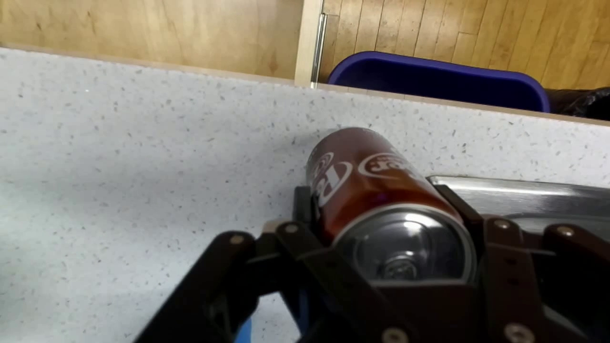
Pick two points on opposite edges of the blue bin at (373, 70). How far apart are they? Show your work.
Physical span ~ 36.1 cm
Opposite edges: (336, 65), (545, 93)
Apparent span = sqrt((545 - 336)**2 + (93 - 65)**2) = 211 px
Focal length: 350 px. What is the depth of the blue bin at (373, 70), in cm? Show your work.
Depth = focal length * physical span / apparent span = 350 * 36.1 / 211 = 59.9 cm
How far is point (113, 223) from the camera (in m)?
0.23
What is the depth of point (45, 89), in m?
0.20
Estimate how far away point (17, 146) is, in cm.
20.8
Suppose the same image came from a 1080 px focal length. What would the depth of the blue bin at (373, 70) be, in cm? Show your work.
Depth = focal length * physical span / apparent span = 1080 * 36.1 / 211 = 184.8 cm
